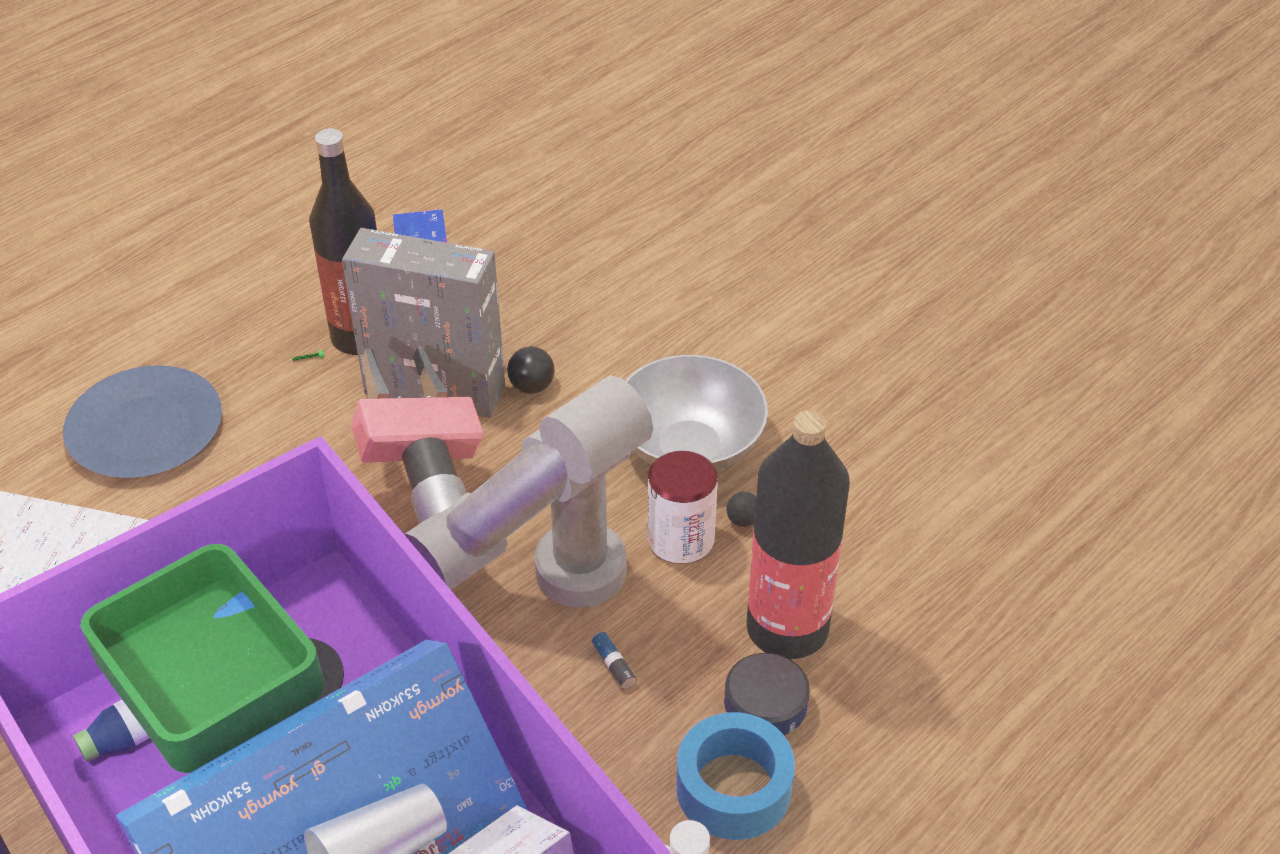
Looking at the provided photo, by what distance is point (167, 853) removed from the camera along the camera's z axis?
4.622 feet

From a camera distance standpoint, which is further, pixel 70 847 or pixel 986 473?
pixel 986 473

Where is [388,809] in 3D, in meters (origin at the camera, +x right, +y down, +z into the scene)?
(-0.218, 0.331, 1.447)

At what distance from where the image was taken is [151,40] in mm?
2525

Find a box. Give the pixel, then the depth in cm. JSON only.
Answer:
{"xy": [340, 767], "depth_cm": 147.7}

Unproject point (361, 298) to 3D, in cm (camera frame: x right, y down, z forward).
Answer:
(-31.5, -14.5, 189.0)

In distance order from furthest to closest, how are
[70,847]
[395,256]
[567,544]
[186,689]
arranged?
[395,256] > [567,544] > [186,689] > [70,847]

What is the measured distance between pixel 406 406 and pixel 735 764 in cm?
52.3

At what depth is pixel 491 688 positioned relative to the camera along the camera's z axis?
1.582m

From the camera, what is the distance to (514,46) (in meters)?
2.516

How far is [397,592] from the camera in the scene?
1709 millimetres

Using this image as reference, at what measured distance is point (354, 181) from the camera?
229.0 cm

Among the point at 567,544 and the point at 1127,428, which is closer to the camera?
the point at 567,544

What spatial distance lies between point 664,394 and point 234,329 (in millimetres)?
552

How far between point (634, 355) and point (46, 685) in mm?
780

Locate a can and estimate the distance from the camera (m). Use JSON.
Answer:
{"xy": [682, 506], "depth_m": 1.753}

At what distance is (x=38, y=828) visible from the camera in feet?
5.255

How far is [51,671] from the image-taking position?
167.4 centimetres

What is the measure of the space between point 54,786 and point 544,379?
2.309 ft
